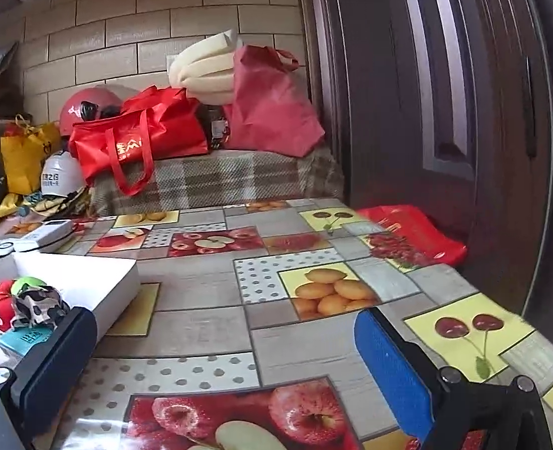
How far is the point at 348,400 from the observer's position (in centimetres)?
20.7

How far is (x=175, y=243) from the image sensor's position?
0.53 meters

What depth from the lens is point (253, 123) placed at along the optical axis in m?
0.82

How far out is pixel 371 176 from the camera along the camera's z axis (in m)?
0.90

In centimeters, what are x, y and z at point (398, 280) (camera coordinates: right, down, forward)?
(16.1, 7.1, 37.8)

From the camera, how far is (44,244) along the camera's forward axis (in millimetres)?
456

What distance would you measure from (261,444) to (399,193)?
35.24 inches

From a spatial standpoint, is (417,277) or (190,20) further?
(190,20)

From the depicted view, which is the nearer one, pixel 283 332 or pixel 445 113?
pixel 283 332

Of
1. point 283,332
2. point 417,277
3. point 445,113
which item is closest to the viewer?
point 283,332

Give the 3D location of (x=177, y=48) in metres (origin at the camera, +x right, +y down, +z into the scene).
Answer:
(-0.361, -0.694, 1.024)

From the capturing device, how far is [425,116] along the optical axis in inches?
29.62

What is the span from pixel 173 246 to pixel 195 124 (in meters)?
0.47

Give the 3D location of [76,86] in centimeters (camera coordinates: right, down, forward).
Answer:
(-78.8, -57.0, 96.8)

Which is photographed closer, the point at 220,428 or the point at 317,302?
the point at 220,428

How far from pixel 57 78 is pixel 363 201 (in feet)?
4.16

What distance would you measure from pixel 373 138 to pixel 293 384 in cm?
79.7

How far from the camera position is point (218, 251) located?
496mm

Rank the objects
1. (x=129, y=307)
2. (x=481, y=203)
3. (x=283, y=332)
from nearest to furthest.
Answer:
(x=283, y=332), (x=129, y=307), (x=481, y=203)

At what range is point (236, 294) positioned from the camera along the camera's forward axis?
373mm

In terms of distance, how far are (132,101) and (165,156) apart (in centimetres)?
22.6

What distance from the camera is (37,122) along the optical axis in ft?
3.16

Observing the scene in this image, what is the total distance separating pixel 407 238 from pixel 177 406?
27.68 inches
